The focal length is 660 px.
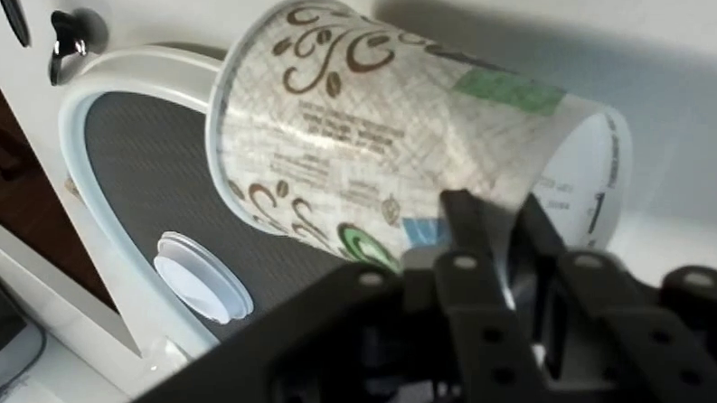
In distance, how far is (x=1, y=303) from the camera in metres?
1.712

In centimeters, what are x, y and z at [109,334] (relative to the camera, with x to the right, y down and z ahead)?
(-46.1, 24.6, 124.9)

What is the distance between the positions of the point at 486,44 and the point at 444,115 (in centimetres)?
6.7

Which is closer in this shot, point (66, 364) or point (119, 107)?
point (119, 107)

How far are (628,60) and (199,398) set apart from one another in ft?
0.541

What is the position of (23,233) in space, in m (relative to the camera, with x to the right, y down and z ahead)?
(-0.687, 0.065, 1.372)

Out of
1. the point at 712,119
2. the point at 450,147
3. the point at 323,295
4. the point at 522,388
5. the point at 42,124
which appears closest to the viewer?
the point at 522,388

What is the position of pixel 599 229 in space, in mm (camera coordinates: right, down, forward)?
(75, 9, 205)

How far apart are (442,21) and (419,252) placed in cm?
10.3

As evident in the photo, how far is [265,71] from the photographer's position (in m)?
0.205

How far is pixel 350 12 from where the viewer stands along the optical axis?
21.7 cm

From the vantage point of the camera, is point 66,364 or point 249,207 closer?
point 249,207

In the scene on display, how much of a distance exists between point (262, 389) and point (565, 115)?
0.107 m

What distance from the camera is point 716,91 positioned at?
0.190 meters

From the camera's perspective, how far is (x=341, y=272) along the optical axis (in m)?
0.123

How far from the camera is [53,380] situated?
5.877ft

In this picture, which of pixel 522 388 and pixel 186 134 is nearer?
pixel 522 388

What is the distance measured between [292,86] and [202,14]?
0.469ft

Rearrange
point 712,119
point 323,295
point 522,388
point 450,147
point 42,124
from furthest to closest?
1. point 42,124
2. point 712,119
3. point 450,147
4. point 323,295
5. point 522,388

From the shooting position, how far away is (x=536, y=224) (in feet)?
0.486

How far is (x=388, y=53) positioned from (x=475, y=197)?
5.5 centimetres

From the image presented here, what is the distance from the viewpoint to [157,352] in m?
0.987

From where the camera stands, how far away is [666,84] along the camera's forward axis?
0.649 ft
